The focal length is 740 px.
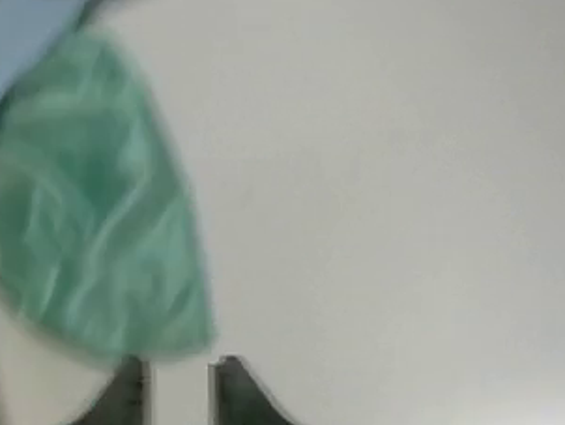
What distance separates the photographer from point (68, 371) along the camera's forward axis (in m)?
0.434

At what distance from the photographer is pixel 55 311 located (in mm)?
432

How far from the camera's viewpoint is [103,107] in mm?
517

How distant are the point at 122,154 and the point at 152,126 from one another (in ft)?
0.111

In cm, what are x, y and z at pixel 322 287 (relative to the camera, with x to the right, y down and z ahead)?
(2.2, 4.6, 44.7)

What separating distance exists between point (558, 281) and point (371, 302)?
0.101 metres

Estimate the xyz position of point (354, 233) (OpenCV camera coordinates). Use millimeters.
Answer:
(42, 13, 457)

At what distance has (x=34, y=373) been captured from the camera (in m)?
0.436

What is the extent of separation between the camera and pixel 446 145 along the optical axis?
46.8cm

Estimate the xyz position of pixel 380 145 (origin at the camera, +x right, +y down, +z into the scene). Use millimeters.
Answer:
(60, -42, 478)

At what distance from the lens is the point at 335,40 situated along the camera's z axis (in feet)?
1.704

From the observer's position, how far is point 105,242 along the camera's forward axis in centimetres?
45.2

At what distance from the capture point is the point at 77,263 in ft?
1.451

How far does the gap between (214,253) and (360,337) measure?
0.109m

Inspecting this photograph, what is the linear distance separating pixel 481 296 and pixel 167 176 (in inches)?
8.46

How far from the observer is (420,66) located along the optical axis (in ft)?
1.624

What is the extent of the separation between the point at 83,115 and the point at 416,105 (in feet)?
0.746

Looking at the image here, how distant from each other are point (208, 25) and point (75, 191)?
0.555 feet
